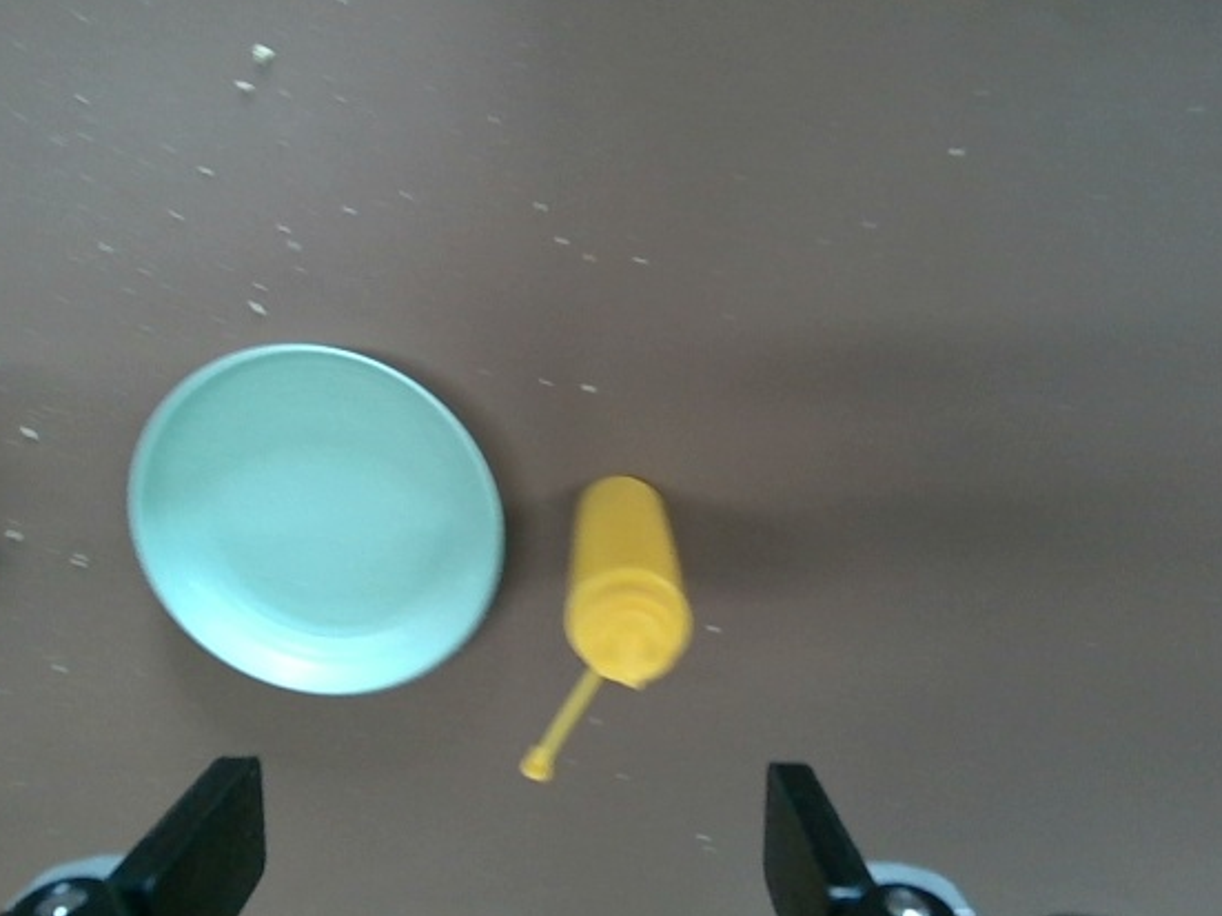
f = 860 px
Is the plate at (316,509) more than 400 millimetres wide, edge to edge? no
How far from the camera would you say the plate at (316,509) is (millimetres)? about 477 millimetres
